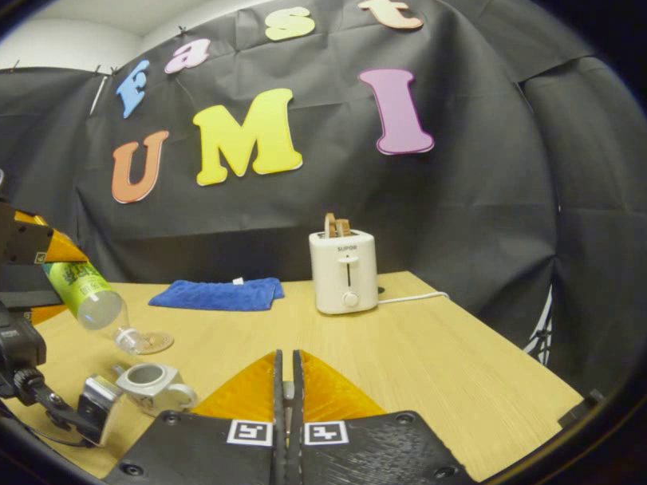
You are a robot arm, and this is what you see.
Prompt: Can you see whether the spot at pixel (x=406, y=359) or the spot at pixel (x=136, y=314) is farther from the camera?
1: the spot at pixel (x=406, y=359)
2: the spot at pixel (x=136, y=314)
Response: 2

Prompt: Depth estimate for the spot at pixel (x=179, y=324), please.
1: 17.2 in
2: 10.3 in
3: 28.8 in
4: 48.3 in
Response: 1

Prompt: Give the depth of the spot at pixel (x=230, y=214) relative to the camera.
1: 28.2 in
2: 143.1 in
3: 48.4 in
4: 83.2 in
Response: 1

Prompt: Depth-wise, which is further back, the spot at pixel (x=404, y=310) or the spot at pixel (x=108, y=184)?
1: the spot at pixel (x=404, y=310)
2: the spot at pixel (x=108, y=184)
Response: 2

Prompt: Along the viewing direction, how far away is the spot at pixel (x=184, y=230)?
1: 48.1 in
2: 28.7 in
Response: 2

Prompt: how far apart the spot at pixel (x=230, y=214) and the spot at pixel (x=404, y=310)
1: 39.2 in
2: 22.1 in
Response: 2

